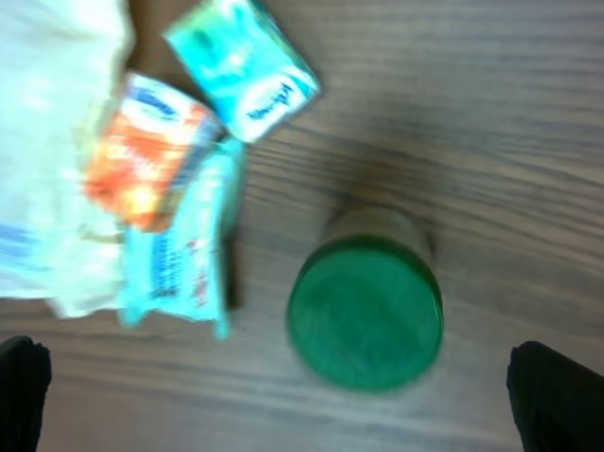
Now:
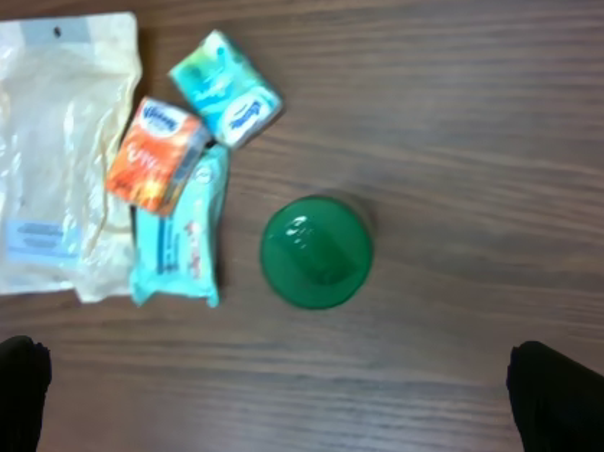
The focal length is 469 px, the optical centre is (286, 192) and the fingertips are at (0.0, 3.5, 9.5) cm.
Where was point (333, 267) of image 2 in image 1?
[387, 337]
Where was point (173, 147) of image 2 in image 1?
[171, 146]
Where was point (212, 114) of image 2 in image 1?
[225, 99]
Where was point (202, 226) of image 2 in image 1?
[209, 244]
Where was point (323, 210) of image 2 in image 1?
[382, 267]
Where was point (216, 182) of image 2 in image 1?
[229, 187]
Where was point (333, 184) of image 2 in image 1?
[383, 196]
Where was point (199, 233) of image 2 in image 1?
[206, 252]
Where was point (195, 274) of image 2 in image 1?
[200, 302]
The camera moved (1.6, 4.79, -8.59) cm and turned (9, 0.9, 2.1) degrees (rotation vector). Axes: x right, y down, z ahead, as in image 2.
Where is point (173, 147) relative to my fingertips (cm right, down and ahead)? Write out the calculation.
Match in image 1: (171, 146)
Lens distortion: small
With the camera's turn undone = (171, 146) rotated by (-9, -0.9, -2.1) degrees = (163, 224)
Shift in y = 224 - 147 = 77 px
Pixels from centre = 224 - 192 = 32 px
Depth = (focal length * move down - pixels from centre * move ahead) / shift = (469 * 4.79 - 32 * (-8.59)) / 77 = (2246.51 - (-274.88)) / 77 = 2521.39 / 77 = 32.7 cm
Right of the camera = (x - centre x) * depth / focal length = (173 - 286) * 32.7 / 469 = -7.9 cm
Down from the camera = (y - centre y) * depth / focal length = (147 - 192) * 32.7 / 469 = -3.1 cm
From the fingertips = (right, down, depth) - fingertips = (-7.9, -3.1, 32.7) - (0.0, 3.5, 9.5) = (-7.9, -6.6, 23.2) cm
Is that point where the fingertips would close? no
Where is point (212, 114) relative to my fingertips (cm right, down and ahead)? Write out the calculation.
Match in image 1: (225, 99)
Lens distortion: small
With the camera's turn undone = (225, 99) rotated by (-9, -0.9, -2.1) degrees = (217, 176)
Shift in y = 176 - 114 = 62 px
Pixels from centre = 176 - 192 = -16 px
Depth = (focal length * move down - pixels from centre * move ahead) / shift = (469 * 4.79 - (-16) * (-8.59)) / 62 = (2246.51 - 137.44) / 62 = 2109.07 / 62 = 34.0 cm
Right of the camera = (x - centre x) * depth / focal length = (212 - 286) * 34.0 / 469 = -5.4 cm
Down from the camera = (y - centre y) * depth / focal length = (114 - 192) * 34.0 / 469 = -5.7 cm
From the fingertips = (right, down, depth) - fingertips = (-5.4, -5.7, 34.0) - (0.0, 3.5, 9.5) = (-5.4, -9.2, 24.5) cm
Is that point where the fingertips would close? no
